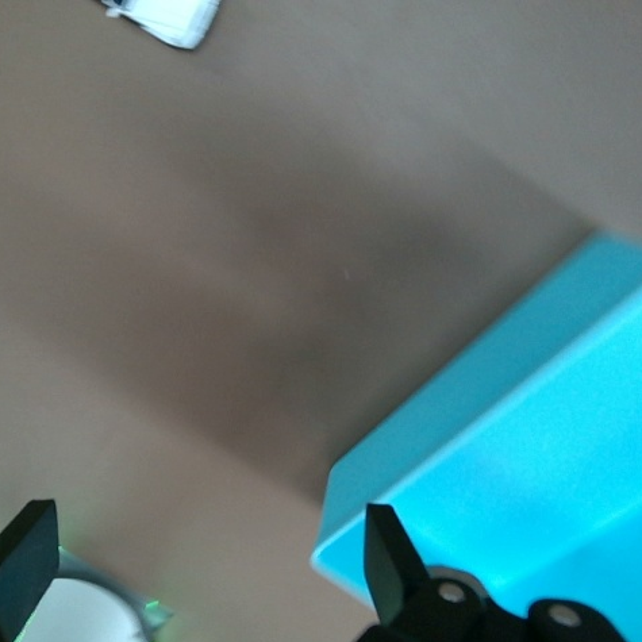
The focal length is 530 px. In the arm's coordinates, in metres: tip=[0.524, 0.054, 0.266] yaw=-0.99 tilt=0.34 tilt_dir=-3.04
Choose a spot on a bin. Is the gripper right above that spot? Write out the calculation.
Bin: pixel (530, 475)
Where the gripper would land: (289, 263)
Error right in the picture: about 0.217 m
Error up in the picture: about -0.184 m
Picture right, in the arm's axes = (cos(yaw), sin(yaw)) = (cos(-0.99), sin(-0.99)) = (0.549, -0.836)
Picture up, in the arm's axes = (-sin(yaw), cos(yaw)) = (0.836, 0.549)
Move = error right * picture right + error up * picture up = 0.217 * (0.549, -0.836) + (-0.184) * (0.836, 0.549) = (-0.035, -0.282) m
New position = tip + move = (0.524, 0.054) + (-0.035, -0.282) = (0.489, -0.228) m
Length of the move = sqrt((-0.035)^2 + (-0.282)^2) = 0.284 m
Lined up (within 0.02 m)? 0.284 >= 0.02, so no
